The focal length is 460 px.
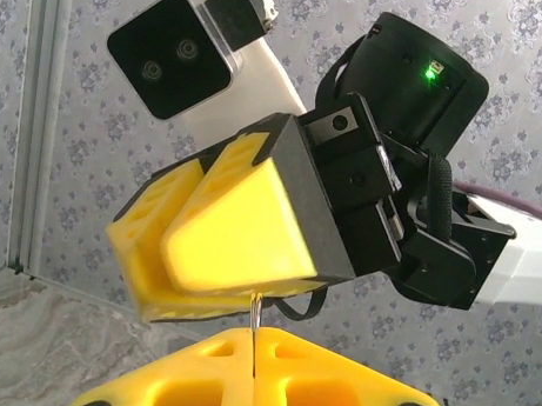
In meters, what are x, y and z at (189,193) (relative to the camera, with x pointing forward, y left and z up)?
(0.151, 0.027, 0.003)

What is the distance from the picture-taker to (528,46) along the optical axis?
613 millimetres

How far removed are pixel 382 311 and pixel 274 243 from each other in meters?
0.72

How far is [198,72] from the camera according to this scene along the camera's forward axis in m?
0.18

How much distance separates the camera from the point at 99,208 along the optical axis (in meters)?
0.79

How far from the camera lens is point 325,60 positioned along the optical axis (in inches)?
25.72

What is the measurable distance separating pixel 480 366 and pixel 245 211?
2.709 ft

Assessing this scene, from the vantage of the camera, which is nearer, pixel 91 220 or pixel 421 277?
pixel 421 277

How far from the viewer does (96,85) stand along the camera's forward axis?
707mm

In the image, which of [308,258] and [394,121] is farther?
[394,121]

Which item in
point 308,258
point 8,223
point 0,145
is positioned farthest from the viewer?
point 8,223

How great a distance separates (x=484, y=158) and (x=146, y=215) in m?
0.65

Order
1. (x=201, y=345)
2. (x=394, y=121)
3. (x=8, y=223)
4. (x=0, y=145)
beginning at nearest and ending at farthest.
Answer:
(x=201, y=345)
(x=394, y=121)
(x=0, y=145)
(x=8, y=223)

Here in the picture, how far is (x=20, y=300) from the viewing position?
0.73m

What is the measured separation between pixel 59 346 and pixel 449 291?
604 millimetres

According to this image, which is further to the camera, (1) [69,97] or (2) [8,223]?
(2) [8,223]

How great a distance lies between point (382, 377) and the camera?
0.242 ft

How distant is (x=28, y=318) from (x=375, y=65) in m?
0.68

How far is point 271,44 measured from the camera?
2.142 feet

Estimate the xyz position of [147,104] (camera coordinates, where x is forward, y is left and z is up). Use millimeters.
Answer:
(188, 51, 41)

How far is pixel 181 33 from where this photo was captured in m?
0.17

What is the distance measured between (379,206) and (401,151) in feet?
0.26

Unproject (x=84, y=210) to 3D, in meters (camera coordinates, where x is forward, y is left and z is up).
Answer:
(0.798, 0.330, -0.012)
